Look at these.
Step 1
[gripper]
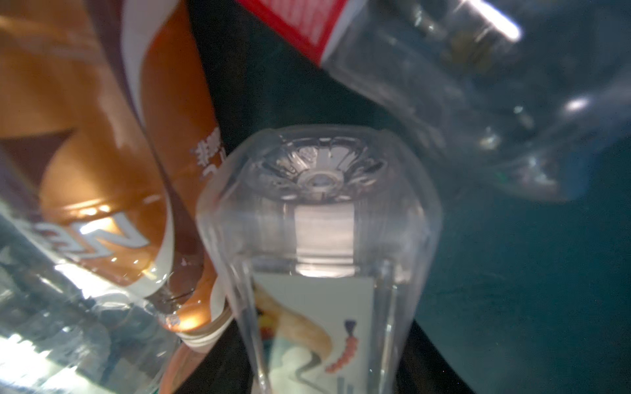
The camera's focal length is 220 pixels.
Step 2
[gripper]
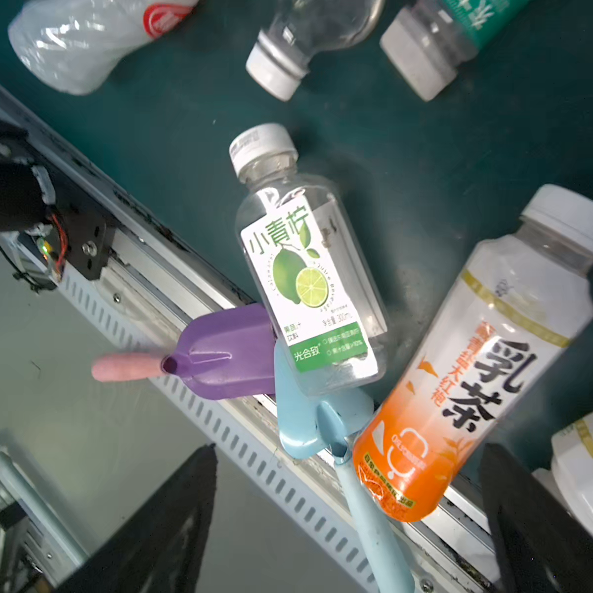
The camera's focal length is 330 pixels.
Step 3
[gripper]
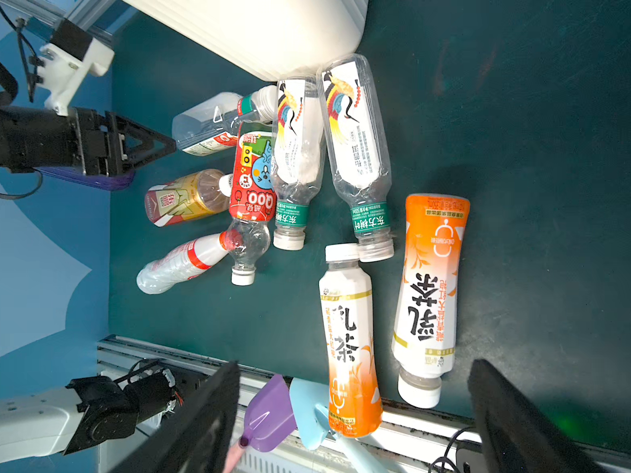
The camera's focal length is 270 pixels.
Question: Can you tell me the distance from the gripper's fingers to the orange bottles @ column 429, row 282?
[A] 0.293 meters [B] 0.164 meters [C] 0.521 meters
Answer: [B]

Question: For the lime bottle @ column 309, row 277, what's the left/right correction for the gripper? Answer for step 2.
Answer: 0.018 meters to the left

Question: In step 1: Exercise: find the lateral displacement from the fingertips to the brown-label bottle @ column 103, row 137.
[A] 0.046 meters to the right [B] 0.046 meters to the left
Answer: [B]

